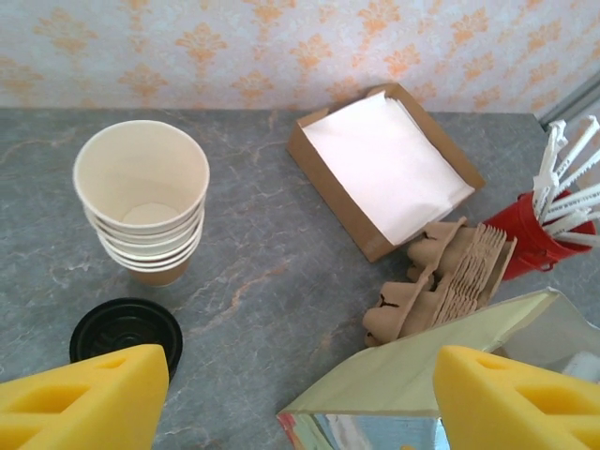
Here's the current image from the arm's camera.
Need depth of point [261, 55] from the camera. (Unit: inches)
18.7
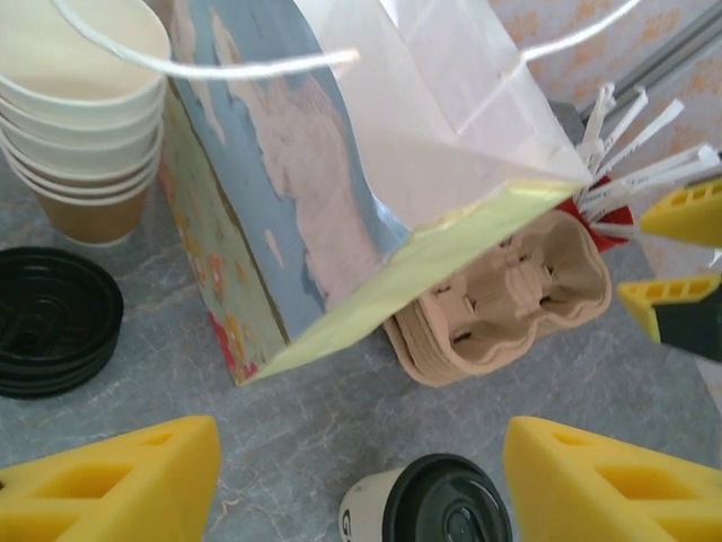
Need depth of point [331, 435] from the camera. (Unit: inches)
14.6
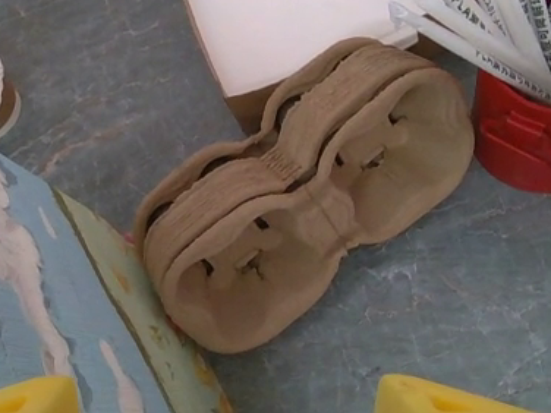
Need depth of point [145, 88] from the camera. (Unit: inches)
19.6
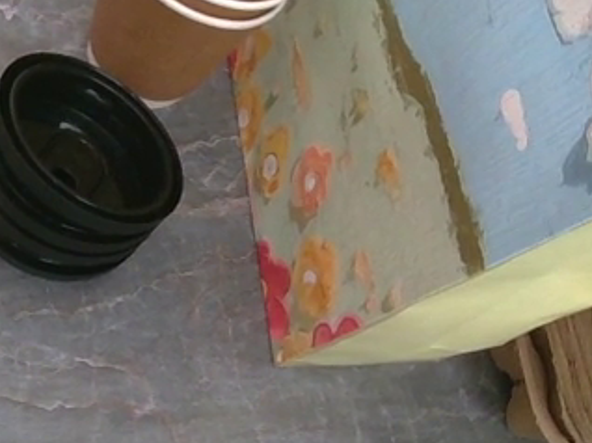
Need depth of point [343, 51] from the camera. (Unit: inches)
13.5
